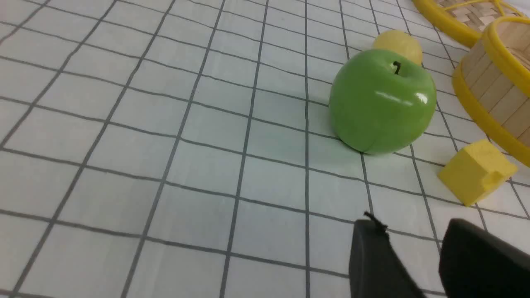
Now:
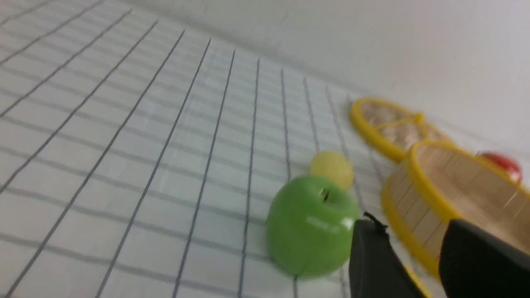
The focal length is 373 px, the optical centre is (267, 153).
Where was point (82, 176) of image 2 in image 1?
[135, 58]
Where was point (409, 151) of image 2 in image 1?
[487, 29]
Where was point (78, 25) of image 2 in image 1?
out of view
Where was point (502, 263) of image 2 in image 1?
on the gripper
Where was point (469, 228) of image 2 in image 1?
on the gripper
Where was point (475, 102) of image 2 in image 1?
out of view
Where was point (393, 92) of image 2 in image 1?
out of view
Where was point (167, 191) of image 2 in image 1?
[222, 74]
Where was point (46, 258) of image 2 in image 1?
[114, 131]
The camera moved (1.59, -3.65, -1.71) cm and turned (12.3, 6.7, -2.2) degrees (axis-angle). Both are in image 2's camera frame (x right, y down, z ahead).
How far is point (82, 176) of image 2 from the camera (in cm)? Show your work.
In image 1: (135, 58)
Lens distortion: small
With the camera's turn undone = (135, 58) rotated by (-12.3, -6.7, 2.2) degrees = (91, 132)
Parallax in y = 132 − 176 = -44 px
Pixels from centre = 132 − 153 = -21 px
Depth = (focal length × move down − pixels from centre × move ahead) ÷ parallax = (373 × (-3.65) − (-21) × (-1.71)) ÷ (-44) = (-1361.45 − 35.91) ÷ (-44) = -1397.36 ÷ (-44) = 31.8 cm
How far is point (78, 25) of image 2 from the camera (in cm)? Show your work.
In image 1: out of view, so can't triangulate
Depth ≈ 55.3 cm
